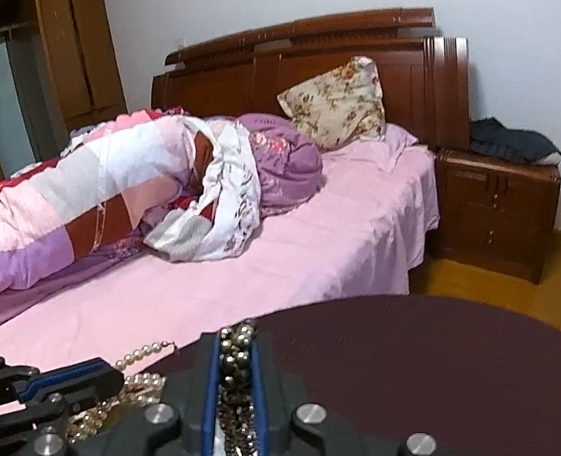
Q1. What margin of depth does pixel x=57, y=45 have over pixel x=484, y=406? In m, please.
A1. 1.92 m

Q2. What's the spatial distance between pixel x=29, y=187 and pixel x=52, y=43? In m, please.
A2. 2.25 m

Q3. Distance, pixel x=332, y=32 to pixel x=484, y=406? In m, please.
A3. 1.71 m

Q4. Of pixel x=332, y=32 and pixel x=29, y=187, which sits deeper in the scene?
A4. Pixel x=332, y=32

